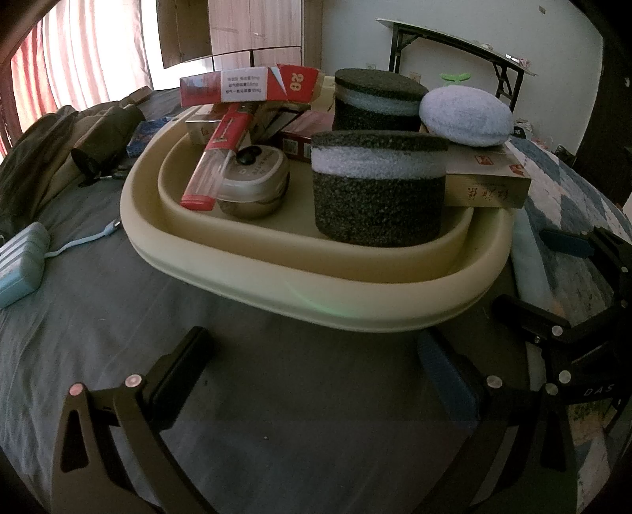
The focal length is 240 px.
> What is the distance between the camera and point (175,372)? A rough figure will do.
Roughly 7 cm from the viewpoint.
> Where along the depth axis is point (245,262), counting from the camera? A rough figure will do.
It's roughly 7 cm from the lens.
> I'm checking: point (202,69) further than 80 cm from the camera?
yep
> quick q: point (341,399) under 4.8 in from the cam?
yep
